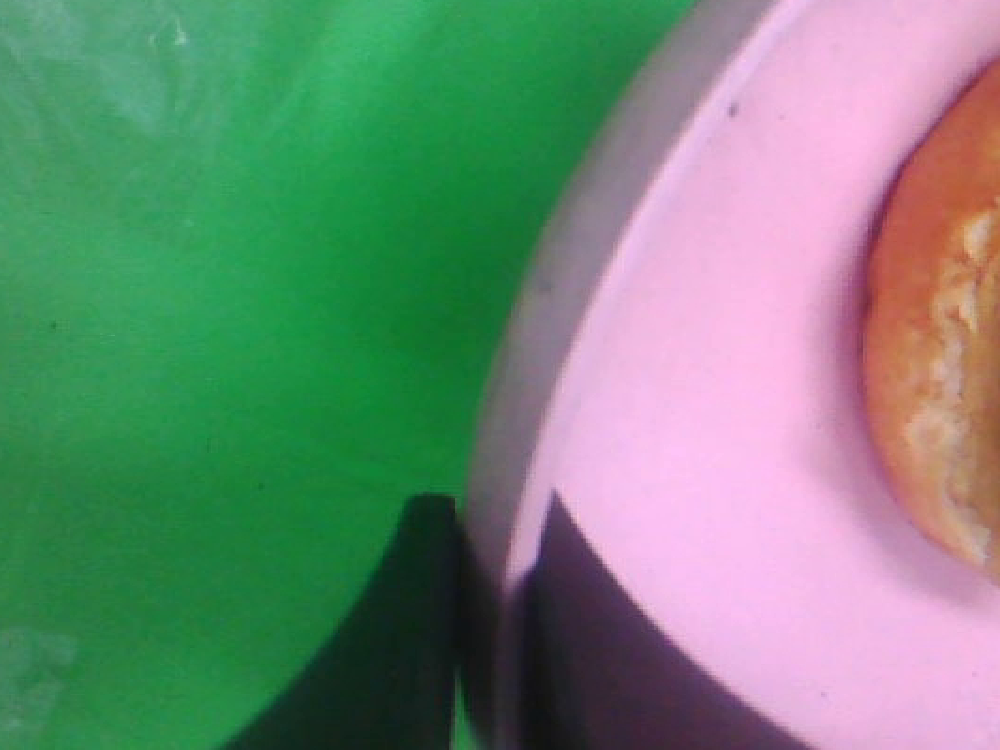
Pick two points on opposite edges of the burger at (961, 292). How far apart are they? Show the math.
Actual size ≈ 7.3 cm
Edges: (961, 93), (961, 559)
Apparent size = 559 - 93 = 466 px
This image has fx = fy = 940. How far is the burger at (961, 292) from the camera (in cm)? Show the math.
Depth = focal length · actual size / apparent size = 940 · 7.3 / 466 = 14.7 cm
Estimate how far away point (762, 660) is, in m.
0.149
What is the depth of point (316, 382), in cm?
21.5
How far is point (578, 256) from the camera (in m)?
0.098
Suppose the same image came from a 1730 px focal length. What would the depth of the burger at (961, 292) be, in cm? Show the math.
Depth = focal length · actual size / apparent size = 1730 · 7.3 / 466 = 27.1 cm
